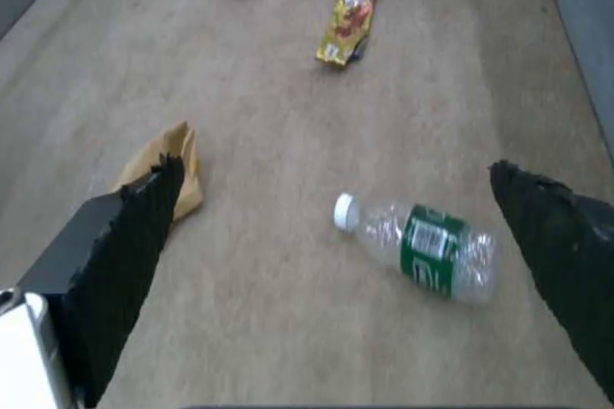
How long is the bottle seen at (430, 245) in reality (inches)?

~7.0 inches

